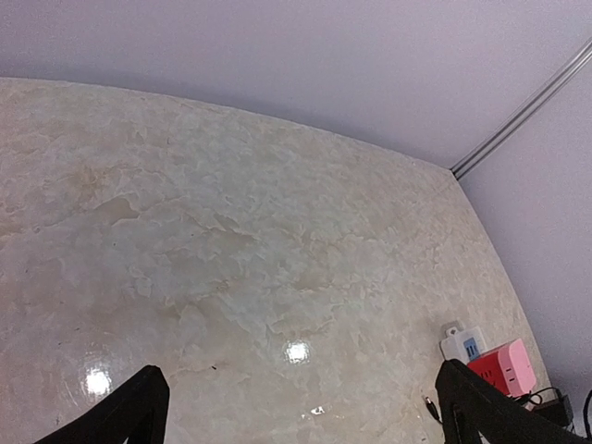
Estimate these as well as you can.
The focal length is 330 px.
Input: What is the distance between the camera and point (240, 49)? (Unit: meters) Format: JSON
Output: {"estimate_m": 0.39}
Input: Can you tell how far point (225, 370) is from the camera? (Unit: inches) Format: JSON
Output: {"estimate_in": 10}
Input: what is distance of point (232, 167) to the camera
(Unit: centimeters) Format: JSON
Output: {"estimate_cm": 38}
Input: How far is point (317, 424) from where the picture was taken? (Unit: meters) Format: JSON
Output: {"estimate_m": 0.26}
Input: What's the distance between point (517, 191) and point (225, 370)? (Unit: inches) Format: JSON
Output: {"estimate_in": 32}
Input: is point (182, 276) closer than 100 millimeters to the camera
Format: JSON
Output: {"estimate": false}
